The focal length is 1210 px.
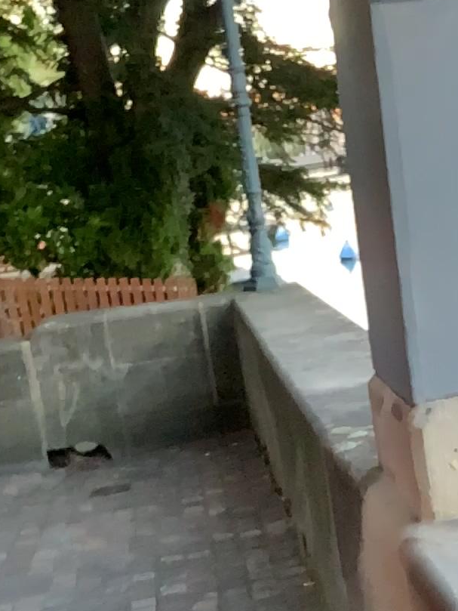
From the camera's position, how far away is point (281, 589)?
4013mm

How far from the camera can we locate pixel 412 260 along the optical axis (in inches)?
84.7

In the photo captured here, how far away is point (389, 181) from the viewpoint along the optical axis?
217cm

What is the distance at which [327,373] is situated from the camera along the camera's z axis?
154 inches

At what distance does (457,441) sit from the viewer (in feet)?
7.13

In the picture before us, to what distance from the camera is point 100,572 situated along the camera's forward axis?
14.7 ft

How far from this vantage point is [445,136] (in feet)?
6.96

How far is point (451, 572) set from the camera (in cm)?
187
